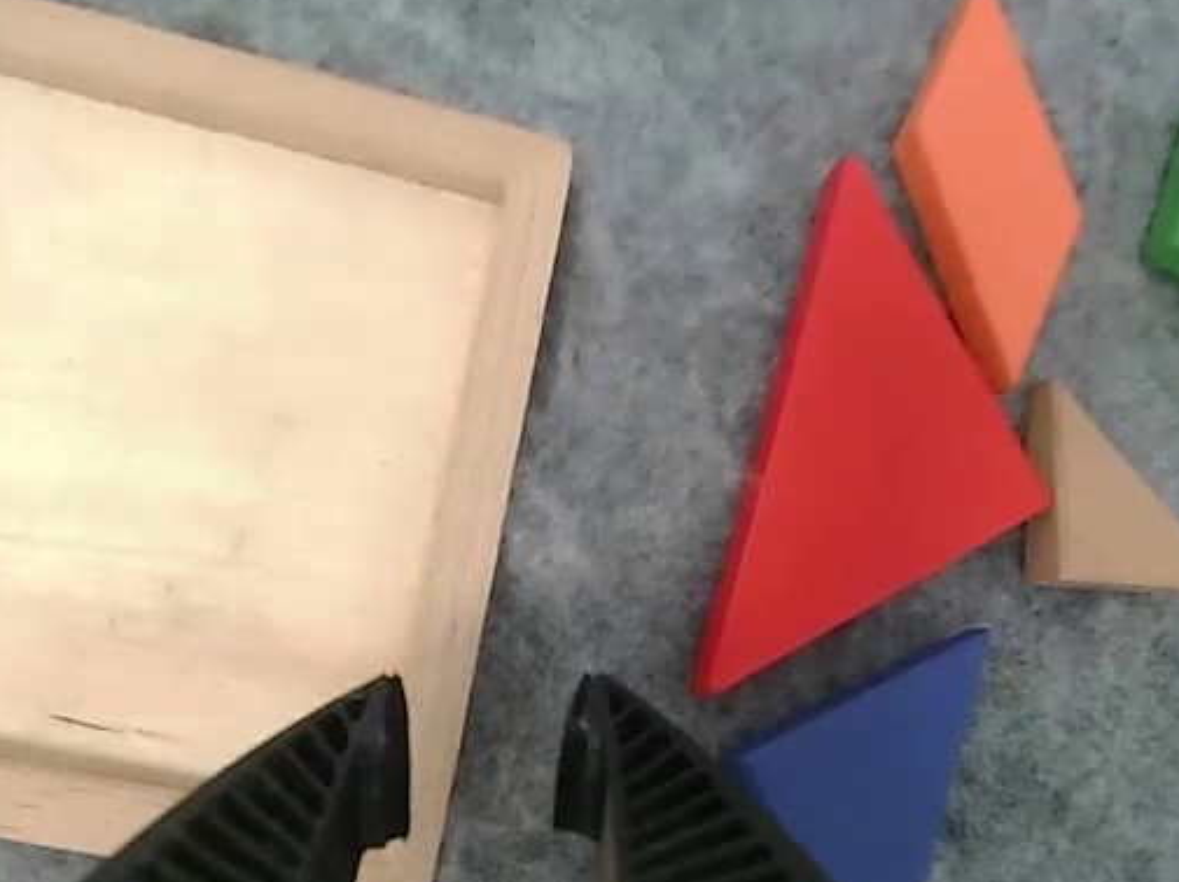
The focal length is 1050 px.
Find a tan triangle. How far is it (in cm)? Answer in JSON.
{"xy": [1110, 533], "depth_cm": 17.7}
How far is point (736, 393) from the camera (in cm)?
18.0
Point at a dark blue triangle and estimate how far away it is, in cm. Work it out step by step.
Location: (857, 771)
Edge pixels: (745, 749), (947, 799)
Size in pixels = √((947 − 745)² + (799 − 749)²) = 208 px
True size ≈ 3.4 cm
Depth = focal length × true size ÷ size in pixels = 1050 × 3.4 ÷ 208 = 17.2 cm
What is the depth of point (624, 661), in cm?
17.0
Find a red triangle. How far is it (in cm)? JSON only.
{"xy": [893, 467], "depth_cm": 17.3}
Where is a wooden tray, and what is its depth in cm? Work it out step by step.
Location: (124, 334)
Edge pixels: (19, 838), (165, 36)
Size in pixels = √((165 − 19)² + (838 − 36)²) = 815 px
True size ≈ 12.2 cm
Depth = focal length × true size ÷ size in pixels = 1050 × 12.2 ÷ 815 = 15.7 cm
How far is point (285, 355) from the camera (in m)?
0.17
